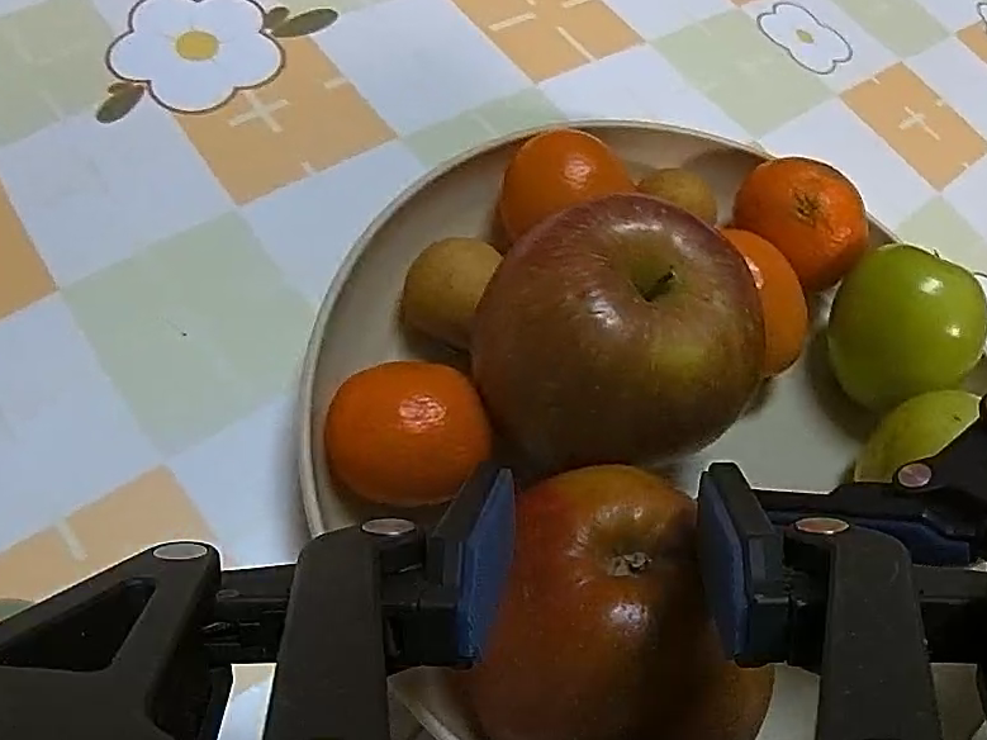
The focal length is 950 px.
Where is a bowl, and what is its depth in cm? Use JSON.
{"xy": [346, 294], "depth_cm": 21.4}
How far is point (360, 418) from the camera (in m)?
0.190
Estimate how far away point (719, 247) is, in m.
0.205
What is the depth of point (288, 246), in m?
0.246
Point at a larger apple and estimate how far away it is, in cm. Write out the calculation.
Location: (620, 332)
Edges: (471, 356), (763, 307)
Apparent span = √((763 − 471)² + (356 − 307)²) = 296 px
Real span ≈ 6.2 cm
Distance from the camera = focal length × real span / apparent span = 950 × 6.2 / 296 = 19.9 cm
